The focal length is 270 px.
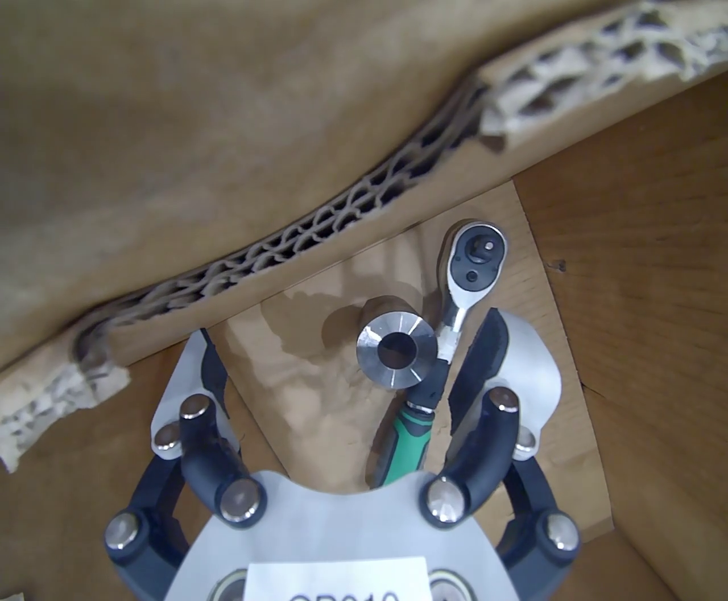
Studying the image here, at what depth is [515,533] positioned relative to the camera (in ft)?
0.231

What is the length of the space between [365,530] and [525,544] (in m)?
0.042

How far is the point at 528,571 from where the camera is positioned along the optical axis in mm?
61

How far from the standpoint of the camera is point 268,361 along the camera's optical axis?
0.210 metres

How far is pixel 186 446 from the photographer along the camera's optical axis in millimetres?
73

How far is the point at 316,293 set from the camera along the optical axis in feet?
0.671

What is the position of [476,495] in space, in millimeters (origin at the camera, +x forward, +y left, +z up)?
(62, -28, -45)

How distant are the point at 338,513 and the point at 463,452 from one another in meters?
0.033

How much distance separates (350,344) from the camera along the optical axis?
0.682 feet

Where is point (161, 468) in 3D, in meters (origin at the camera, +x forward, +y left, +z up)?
(0.075, 0.054, -0.047)

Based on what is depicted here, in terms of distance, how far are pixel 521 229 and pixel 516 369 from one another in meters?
0.150

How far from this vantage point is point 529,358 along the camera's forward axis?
83 mm

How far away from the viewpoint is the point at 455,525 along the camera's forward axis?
0.058 meters

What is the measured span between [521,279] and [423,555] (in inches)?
7.45

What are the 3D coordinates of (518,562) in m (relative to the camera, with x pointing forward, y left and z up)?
(0.062, -0.039, -0.063)

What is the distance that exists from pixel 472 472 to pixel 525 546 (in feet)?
0.079

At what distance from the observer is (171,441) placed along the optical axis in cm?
7.8

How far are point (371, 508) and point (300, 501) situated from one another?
0.016 metres
